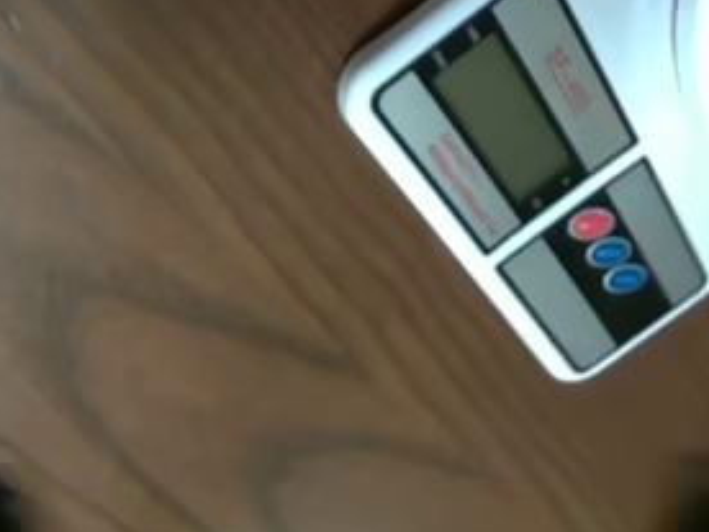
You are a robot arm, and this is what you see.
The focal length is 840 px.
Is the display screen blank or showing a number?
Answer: Blank
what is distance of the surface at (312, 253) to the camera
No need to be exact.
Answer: 9 inches
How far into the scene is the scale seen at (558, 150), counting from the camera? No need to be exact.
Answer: 9 inches
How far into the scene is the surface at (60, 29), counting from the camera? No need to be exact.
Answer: 7 inches
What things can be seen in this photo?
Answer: A white digital scale and a wood-grain surface
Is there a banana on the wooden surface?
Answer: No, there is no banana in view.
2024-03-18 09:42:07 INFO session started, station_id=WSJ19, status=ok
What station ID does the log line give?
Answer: WSJ19
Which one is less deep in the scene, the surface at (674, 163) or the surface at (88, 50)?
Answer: the surface at (88, 50)
